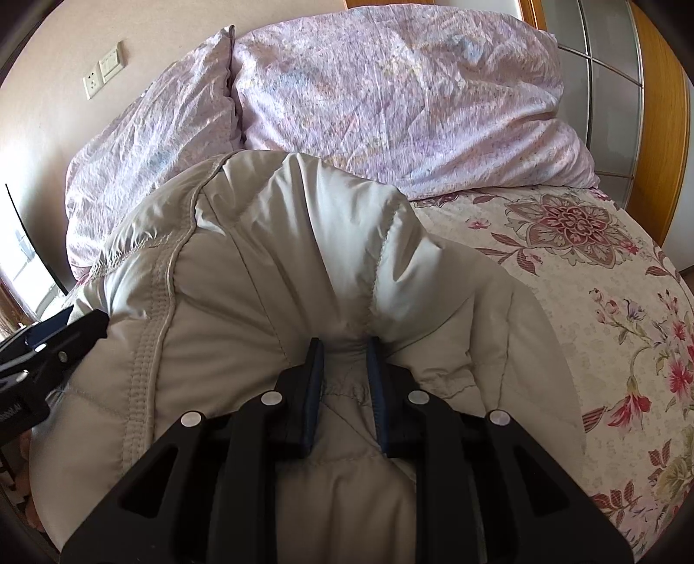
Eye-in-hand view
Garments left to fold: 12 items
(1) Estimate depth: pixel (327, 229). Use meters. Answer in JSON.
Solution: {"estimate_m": 0.111}
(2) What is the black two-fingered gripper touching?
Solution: A beige padded garment
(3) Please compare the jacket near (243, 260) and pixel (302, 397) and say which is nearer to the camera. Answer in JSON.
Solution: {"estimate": "pixel (302, 397)"}
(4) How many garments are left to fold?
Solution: There are 12 items left to fold.
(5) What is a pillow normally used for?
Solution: It is used to support the head while resting or sleeping.
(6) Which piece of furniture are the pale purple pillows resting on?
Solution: Bed
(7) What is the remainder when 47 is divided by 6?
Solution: The remainder is 5.
